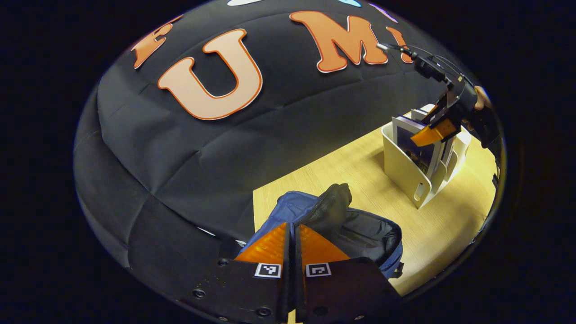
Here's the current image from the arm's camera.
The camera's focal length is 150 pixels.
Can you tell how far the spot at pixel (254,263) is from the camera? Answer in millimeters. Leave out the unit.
66
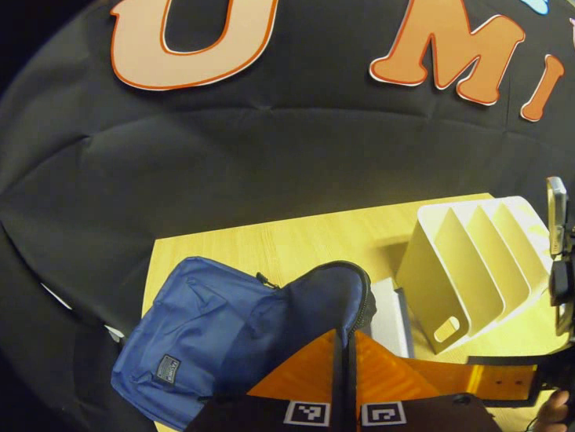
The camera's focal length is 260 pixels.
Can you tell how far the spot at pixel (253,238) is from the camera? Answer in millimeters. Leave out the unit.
607
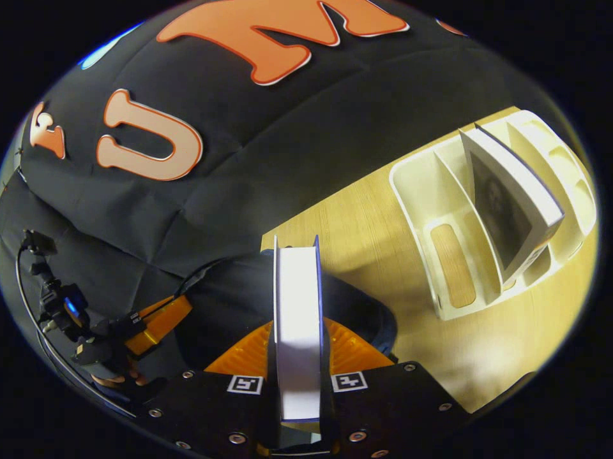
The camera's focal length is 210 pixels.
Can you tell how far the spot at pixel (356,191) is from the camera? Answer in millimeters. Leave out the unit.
556
